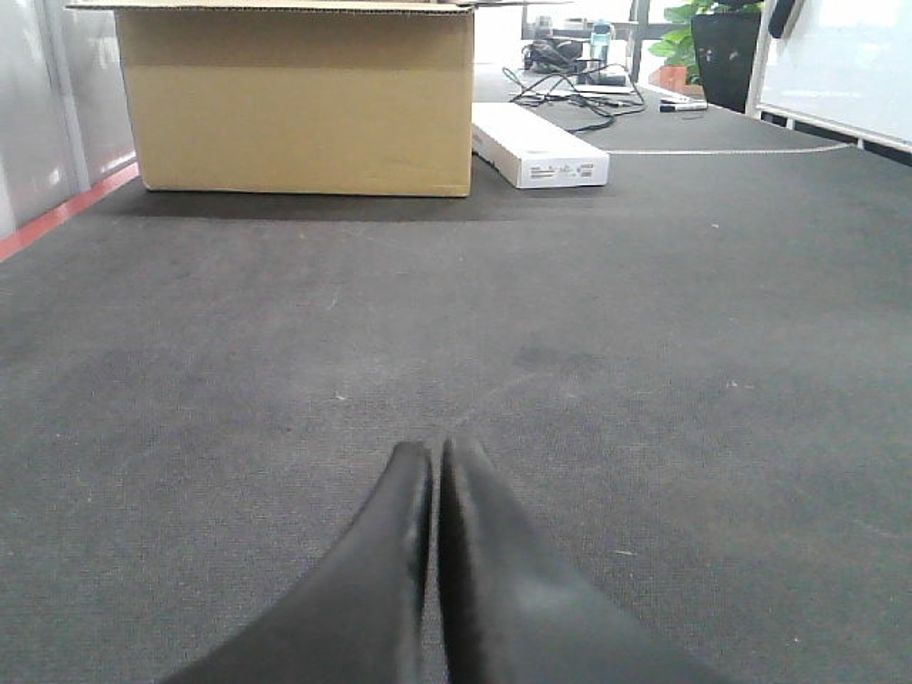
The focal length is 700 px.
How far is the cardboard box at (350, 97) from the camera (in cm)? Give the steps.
Physical size ≈ 44.5 cm
Edge pixels: (128, 92), (471, 100)
Size in the image = √((471 − 128)² + (100 − 92)²) = 343 px
Depth = focal length × physical size / size in the image = 700 × 44.5 / 343 = 90.8 cm
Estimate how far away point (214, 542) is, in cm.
35.3
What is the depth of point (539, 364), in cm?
52.8
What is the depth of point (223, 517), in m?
0.369
